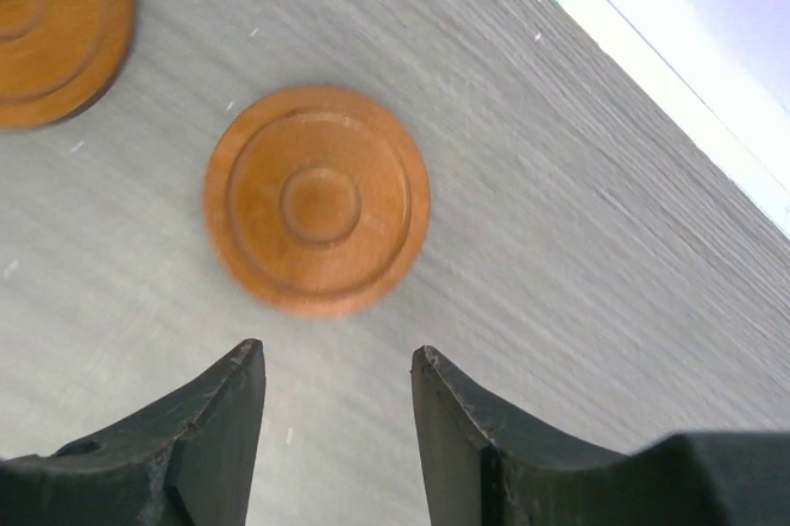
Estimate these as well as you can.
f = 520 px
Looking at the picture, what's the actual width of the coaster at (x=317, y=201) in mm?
110
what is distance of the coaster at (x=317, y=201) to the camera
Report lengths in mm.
251
